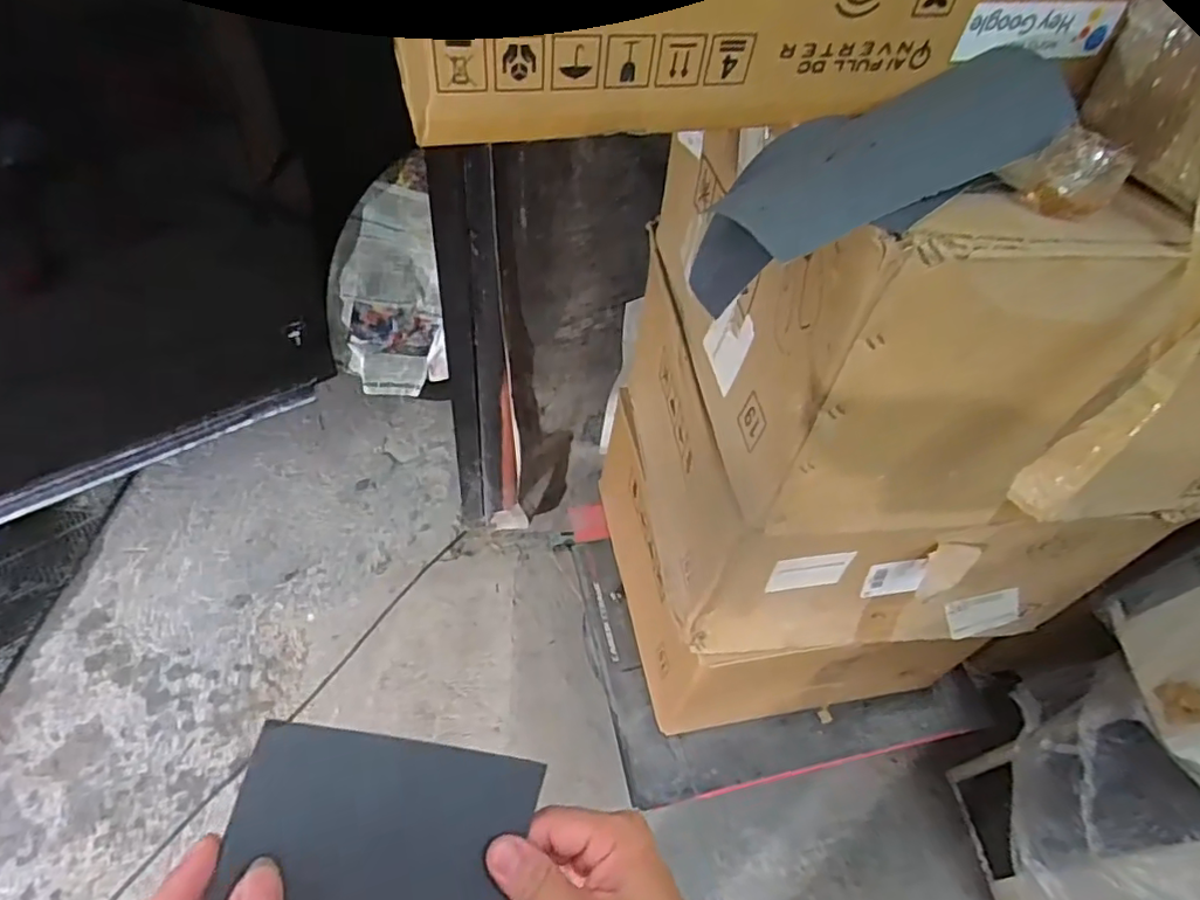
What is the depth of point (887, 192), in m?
0.45
